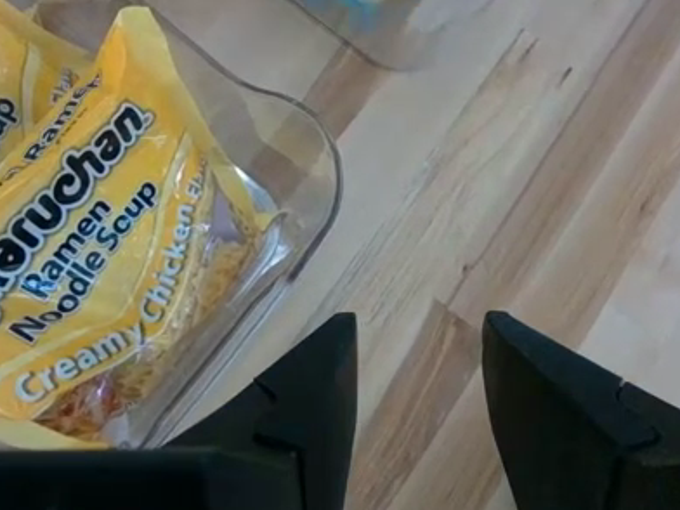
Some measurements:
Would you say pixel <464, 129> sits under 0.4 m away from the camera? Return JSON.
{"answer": true}
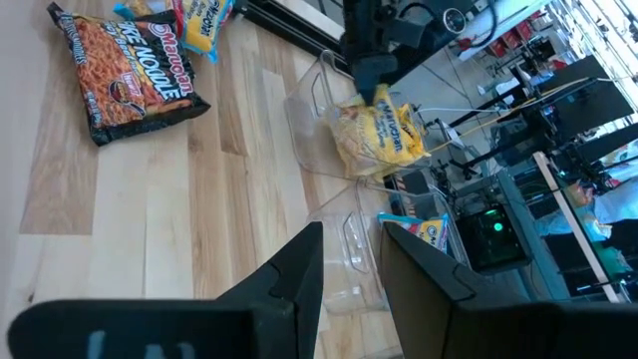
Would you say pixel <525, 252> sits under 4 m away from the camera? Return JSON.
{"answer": true}
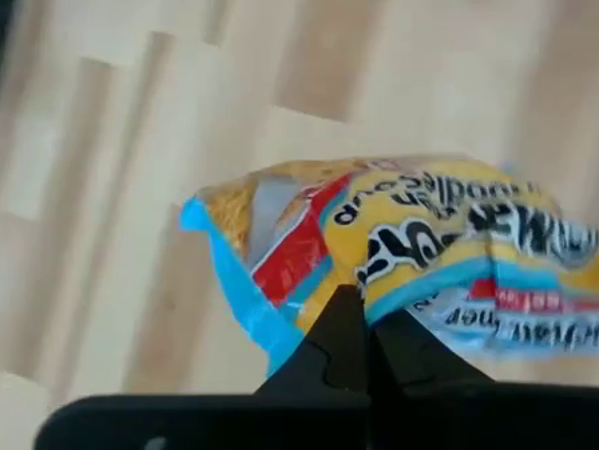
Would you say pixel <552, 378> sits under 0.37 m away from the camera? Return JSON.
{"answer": true}
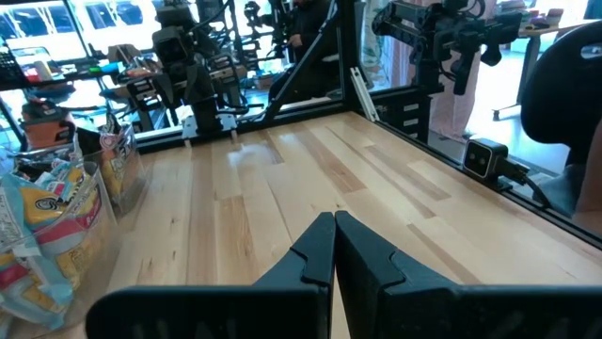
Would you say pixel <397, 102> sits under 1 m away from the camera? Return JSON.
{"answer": true}
